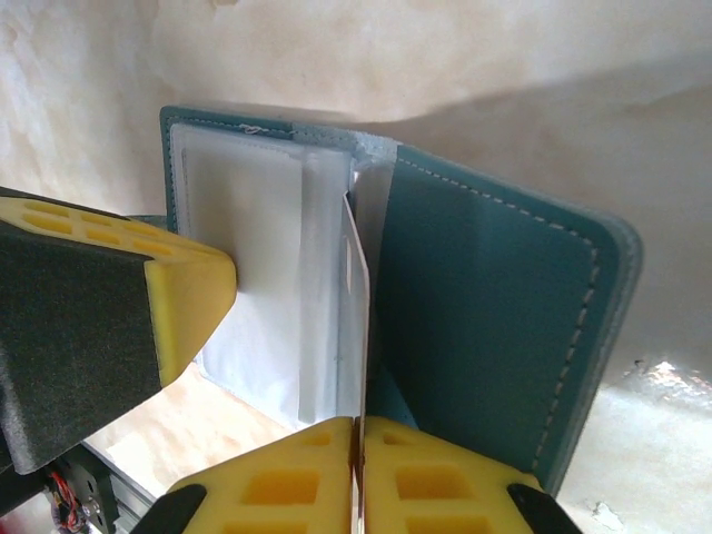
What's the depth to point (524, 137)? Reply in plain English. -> It's roughly 9.3 centimetres from the lens.
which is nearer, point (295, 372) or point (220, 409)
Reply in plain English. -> Point (295, 372) sits closer.
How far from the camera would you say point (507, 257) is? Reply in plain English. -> I'd estimate 7.7 centimetres.
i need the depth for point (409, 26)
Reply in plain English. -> About 9.9 centimetres from the camera.
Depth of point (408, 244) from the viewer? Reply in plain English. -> That's 10.1 centimetres.
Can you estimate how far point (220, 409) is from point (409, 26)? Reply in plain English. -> Around 17.0 centimetres.
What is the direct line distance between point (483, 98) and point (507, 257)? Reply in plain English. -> Around 4.0 centimetres, point to point.
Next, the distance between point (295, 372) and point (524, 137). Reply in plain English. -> Close to 9.5 centimetres.
